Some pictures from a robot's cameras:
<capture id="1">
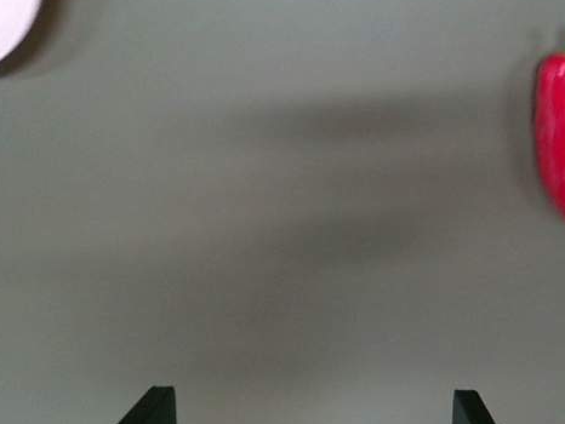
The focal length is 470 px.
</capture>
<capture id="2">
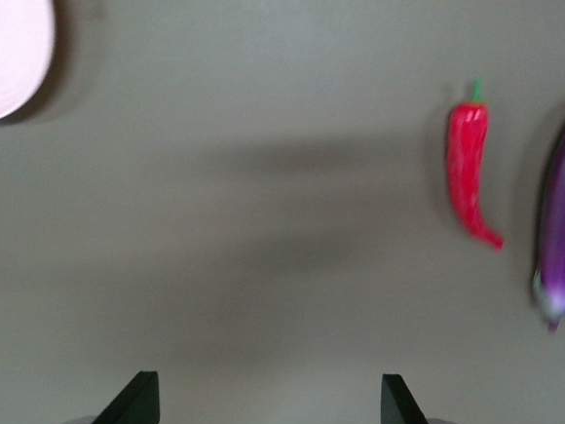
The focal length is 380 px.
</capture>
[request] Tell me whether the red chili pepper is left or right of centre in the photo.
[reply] Right.
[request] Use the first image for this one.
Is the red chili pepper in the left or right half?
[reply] Right.
